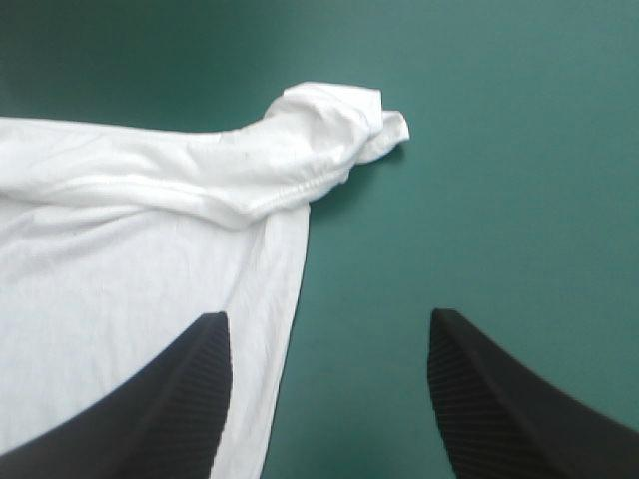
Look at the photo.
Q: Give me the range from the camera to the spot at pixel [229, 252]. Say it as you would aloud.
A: thirty-nine centimetres
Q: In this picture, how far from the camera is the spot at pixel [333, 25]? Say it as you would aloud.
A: forty-nine centimetres
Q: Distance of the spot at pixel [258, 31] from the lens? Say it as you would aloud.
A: forty-nine centimetres
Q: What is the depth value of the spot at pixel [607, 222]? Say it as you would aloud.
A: thirty-nine centimetres
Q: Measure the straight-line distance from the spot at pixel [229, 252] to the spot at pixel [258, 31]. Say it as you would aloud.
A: twenty-three centimetres
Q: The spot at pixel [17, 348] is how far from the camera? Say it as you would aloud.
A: thirty-five centimetres
